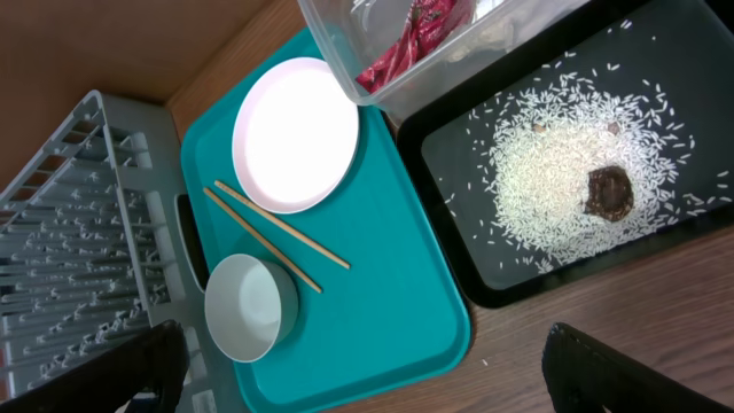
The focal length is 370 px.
Prompt: how far the bowl at (250, 298) from gripper fingers
Response: 409 millimeters

Prompt: What is the fingertip distance to the red wrapper at (429, 32)?
Response: 294 millimeters

Prompt: what move, relative to the hand itself, reaches the black tray at (684, 59)
Response: Right by 246 millimeters / up by 55 millimeters / forward by 237 millimeters

Prompt: What's the distance between the gripper's fingertips and the teal tray at (379, 337)?
Response: 312 millimeters

Prompt: If I wanted my jaws lined up with the pale pink plate at (296, 124), how far would I slide sideways?
Response: Left by 85 millimeters

Prompt: Report the distance the pale pink plate at (296, 124) lies ahead of the fingertips along the gripper's heading.
Response: 383 millimeters

